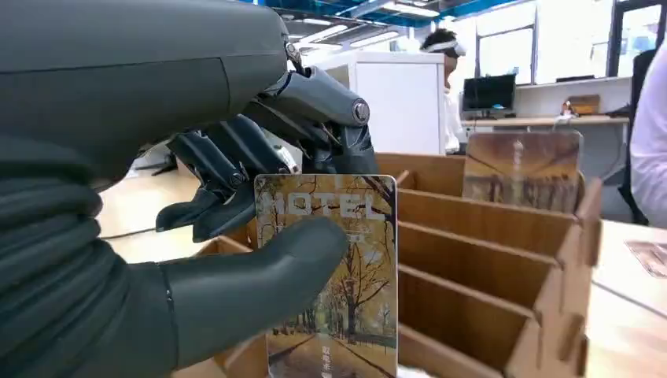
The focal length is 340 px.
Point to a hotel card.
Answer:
(345, 300)

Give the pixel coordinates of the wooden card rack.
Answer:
(488, 276)

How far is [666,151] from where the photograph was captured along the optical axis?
0.616 m

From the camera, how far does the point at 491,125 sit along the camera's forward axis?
2639mm

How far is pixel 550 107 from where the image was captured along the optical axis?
101.85 inches

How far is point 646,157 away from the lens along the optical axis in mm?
640

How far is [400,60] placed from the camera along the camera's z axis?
514mm

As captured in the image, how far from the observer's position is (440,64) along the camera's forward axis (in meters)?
0.565

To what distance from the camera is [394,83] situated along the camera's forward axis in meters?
0.511
